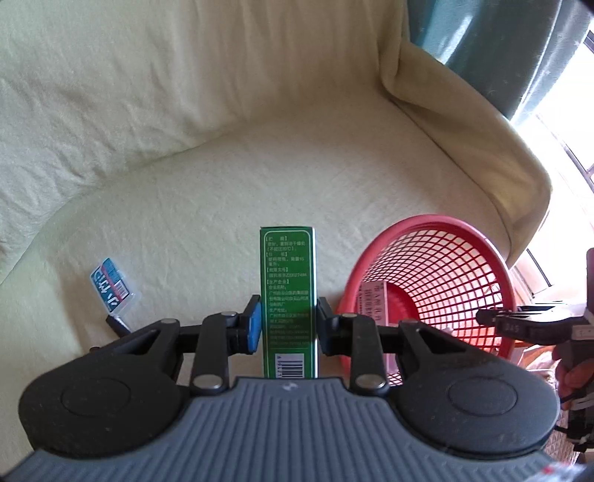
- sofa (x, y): (223, 178)
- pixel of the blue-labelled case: (111, 289)
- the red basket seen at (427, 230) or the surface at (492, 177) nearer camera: red basket seen at (427, 230)
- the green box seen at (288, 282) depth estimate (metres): 0.138
